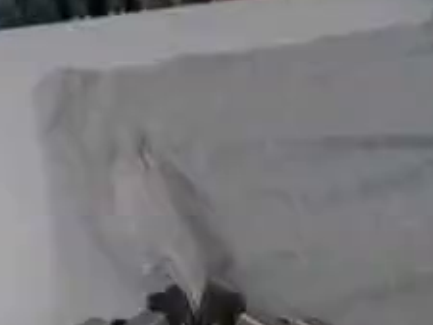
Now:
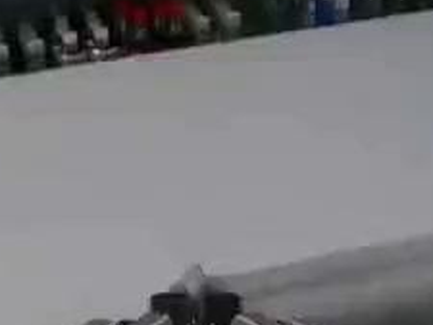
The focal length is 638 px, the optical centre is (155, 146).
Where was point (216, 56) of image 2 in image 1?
[302, 5]
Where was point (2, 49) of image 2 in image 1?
out of view
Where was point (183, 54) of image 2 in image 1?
[267, 2]
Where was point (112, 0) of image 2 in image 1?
out of view
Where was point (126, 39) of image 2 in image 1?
out of view
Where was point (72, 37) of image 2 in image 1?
out of view
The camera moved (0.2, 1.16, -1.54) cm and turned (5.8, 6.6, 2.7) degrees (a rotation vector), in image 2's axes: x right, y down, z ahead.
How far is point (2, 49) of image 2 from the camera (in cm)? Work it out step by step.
Same point in image 1: out of view, so can't triangulate
Depth by eye ≈ 129.9 cm
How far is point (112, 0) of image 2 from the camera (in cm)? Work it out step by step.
Same point in image 1: out of view, so can't triangulate
Depth by eye ≈ 144.1 cm
